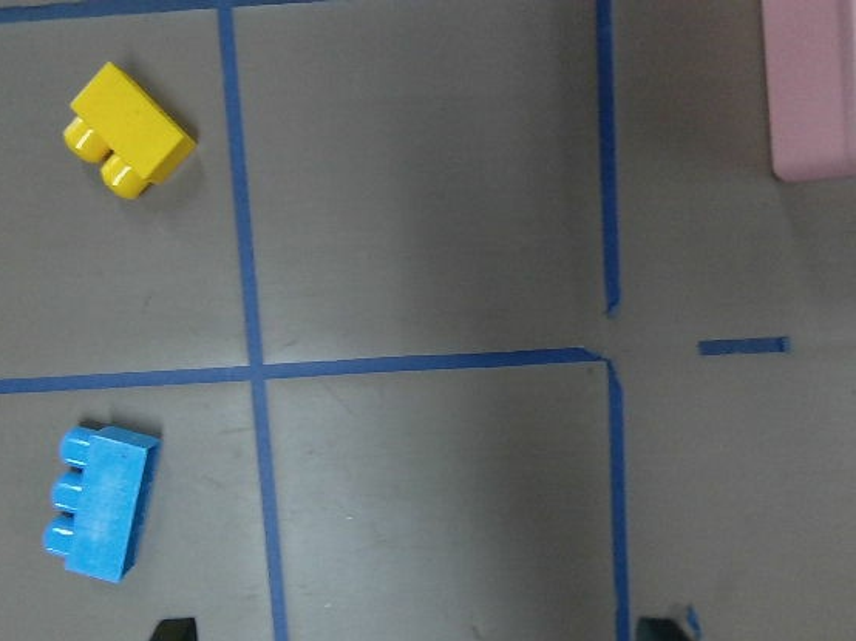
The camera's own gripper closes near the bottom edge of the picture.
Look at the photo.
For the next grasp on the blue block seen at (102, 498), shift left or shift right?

left

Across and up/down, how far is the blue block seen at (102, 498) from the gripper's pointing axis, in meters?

left 0.189 m and down 0.060 m

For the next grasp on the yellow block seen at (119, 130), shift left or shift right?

left

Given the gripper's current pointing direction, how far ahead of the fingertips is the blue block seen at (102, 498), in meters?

roughly 0.308 m

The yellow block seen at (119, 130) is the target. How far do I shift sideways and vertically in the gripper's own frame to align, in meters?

left 0.168 m and up 0.175 m

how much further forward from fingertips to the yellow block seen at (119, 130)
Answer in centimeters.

roughly 30.6 cm

